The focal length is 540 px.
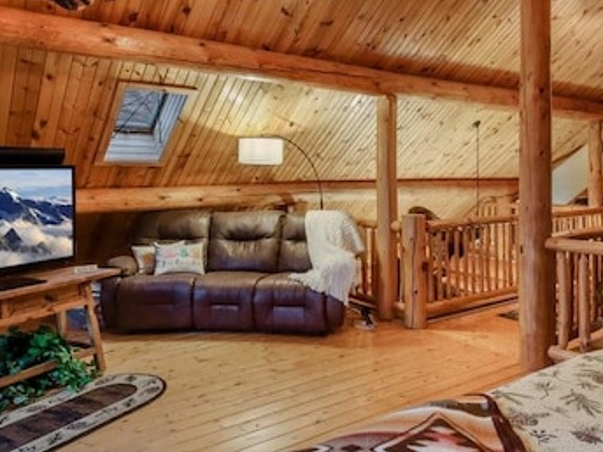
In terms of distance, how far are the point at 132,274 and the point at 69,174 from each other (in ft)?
4.28

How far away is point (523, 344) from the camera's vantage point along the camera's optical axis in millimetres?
3454

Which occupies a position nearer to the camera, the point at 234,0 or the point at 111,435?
the point at 111,435

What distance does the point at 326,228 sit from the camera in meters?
4.91

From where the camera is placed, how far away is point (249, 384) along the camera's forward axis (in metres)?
3.69

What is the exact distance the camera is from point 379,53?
16.2 ft

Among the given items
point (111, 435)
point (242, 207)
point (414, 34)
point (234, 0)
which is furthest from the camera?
point (242, 207)

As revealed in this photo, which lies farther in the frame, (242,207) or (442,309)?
(242,207)

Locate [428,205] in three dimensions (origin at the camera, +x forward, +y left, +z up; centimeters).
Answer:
(807, -195, 32)

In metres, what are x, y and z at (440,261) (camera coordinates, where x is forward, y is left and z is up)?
(5.20, -1.37, -0.34)

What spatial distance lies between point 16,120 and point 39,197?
1.02 meters

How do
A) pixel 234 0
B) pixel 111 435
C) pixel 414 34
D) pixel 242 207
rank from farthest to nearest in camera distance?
1. pixel 242 207
2. pixel 414 34
3. pixel 234 0
4. pixel 111 435

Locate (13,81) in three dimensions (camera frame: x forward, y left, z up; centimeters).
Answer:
(410, 209, 107)

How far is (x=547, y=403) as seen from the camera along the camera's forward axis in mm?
1464

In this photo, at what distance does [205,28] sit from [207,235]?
201cm

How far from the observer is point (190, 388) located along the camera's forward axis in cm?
365

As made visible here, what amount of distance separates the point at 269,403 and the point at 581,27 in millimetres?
4995

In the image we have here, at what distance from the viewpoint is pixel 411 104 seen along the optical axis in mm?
6187

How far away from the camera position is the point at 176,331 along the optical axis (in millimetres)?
4927

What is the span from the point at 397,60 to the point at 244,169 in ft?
6.68

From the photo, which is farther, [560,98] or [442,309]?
[560,98]

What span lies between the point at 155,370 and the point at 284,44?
274 cm

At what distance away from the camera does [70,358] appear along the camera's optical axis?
3.74 meters
